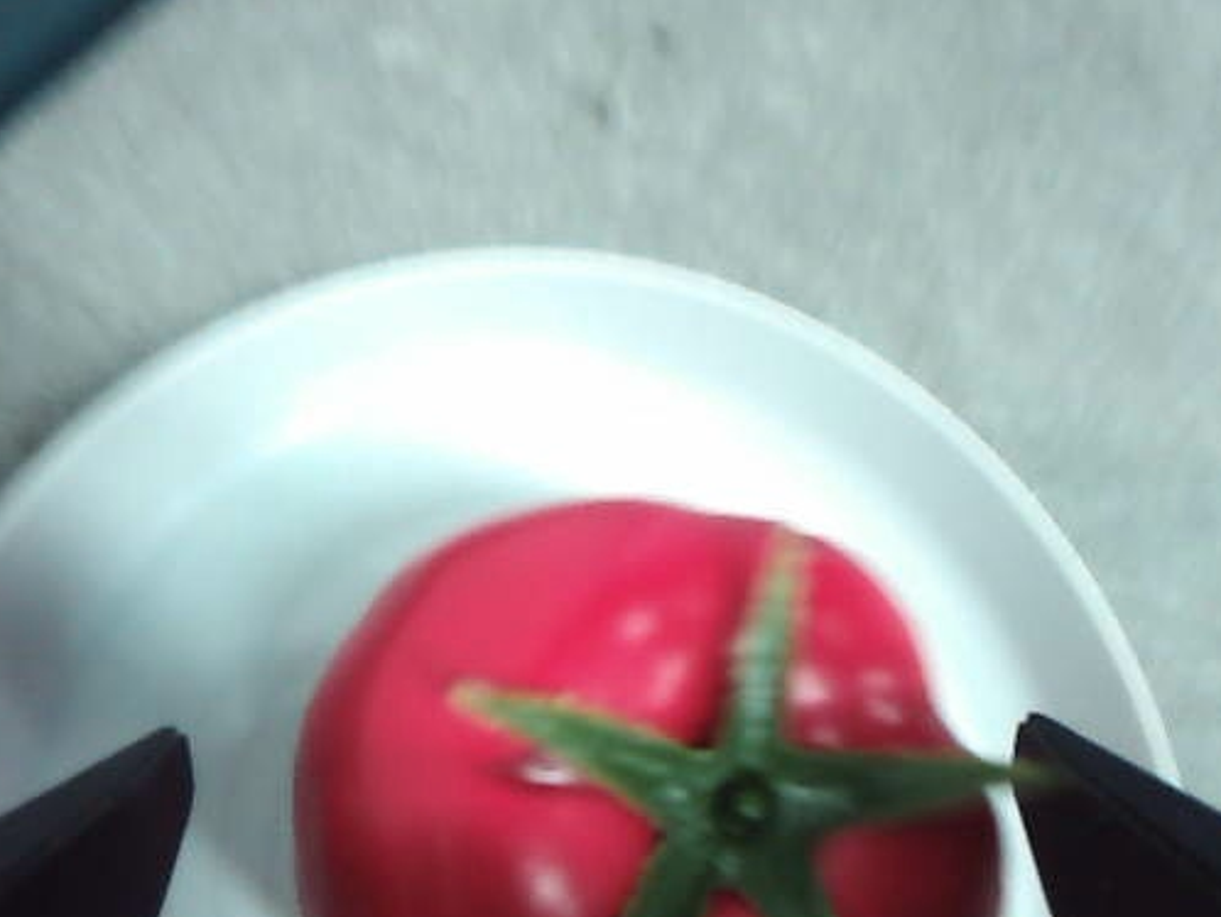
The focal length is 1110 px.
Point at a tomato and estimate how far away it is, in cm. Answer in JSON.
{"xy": [476, 849], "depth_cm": 10.8}
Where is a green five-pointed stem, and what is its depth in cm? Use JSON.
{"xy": [744, 807], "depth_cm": 10.5}
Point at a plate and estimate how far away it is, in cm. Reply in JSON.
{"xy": [172, 570], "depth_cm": 17.0}
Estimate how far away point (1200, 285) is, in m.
0.243
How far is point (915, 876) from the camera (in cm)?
10.8
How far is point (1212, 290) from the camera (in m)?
0.243
